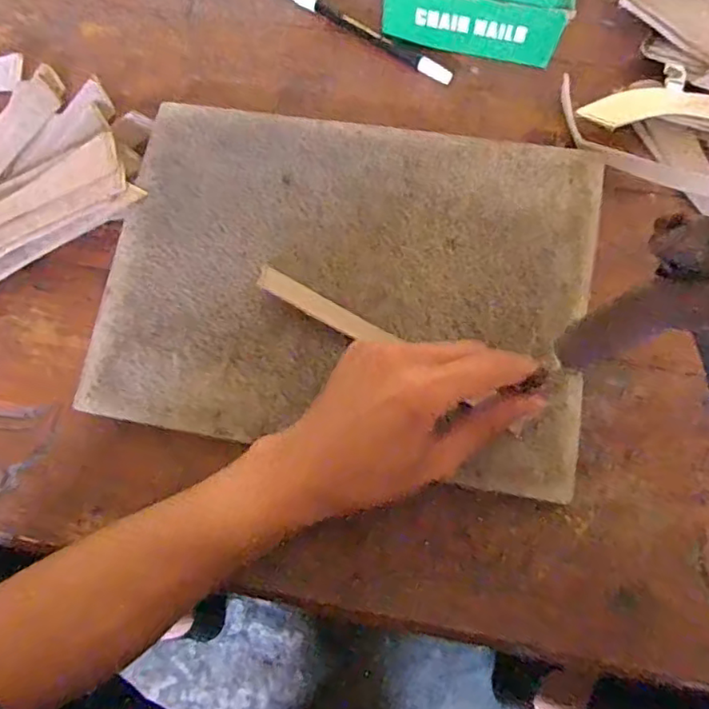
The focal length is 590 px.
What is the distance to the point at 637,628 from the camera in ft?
1.079

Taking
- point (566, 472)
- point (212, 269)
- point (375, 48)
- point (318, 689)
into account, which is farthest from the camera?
point (318, 689)

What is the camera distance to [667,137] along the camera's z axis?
15.05 inches

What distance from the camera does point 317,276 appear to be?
0.370 metres

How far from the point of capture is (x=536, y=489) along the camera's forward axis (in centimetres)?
33.7

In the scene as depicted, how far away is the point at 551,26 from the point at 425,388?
0.271 meters

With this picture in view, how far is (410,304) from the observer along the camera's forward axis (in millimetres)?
364

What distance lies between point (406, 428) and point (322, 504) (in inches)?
2.28

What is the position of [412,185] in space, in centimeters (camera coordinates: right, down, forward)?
(3.8, -10.9, 38.1)

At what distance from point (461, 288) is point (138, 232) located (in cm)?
20.7

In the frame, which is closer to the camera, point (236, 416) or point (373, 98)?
point (236, 416)

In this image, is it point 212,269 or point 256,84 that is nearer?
point 212,269

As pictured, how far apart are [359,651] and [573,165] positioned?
23.39 inches

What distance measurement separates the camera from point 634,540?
338 millimetres

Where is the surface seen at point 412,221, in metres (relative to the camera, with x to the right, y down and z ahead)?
(0.037, -0.085, 0.375)

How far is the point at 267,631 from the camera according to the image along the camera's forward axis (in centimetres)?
71.8

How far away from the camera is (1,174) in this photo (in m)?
0.400

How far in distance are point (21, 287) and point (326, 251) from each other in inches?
8.00

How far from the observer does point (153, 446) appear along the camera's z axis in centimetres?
36.5

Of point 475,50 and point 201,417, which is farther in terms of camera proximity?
point 475,50

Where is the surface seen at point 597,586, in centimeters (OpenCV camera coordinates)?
(13.9, 13.3, 33.9)

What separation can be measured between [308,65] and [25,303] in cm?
25.3

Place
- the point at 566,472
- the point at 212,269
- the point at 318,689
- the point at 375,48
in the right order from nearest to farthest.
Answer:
the point at 566,472, the point at 212,269, the point at 375,48, the point at 318,689
